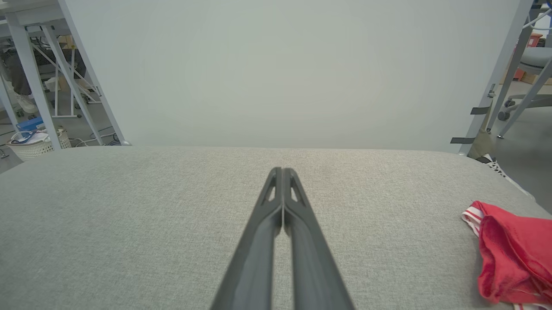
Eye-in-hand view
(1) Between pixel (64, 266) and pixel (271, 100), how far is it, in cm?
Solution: Roughly 55.5cm.
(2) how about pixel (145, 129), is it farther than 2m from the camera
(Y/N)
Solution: N.
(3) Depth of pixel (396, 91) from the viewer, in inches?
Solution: Roughly 22.6in.
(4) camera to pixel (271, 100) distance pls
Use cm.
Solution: Roughly 64.0cm.
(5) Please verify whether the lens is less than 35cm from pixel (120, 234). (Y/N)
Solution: Y.
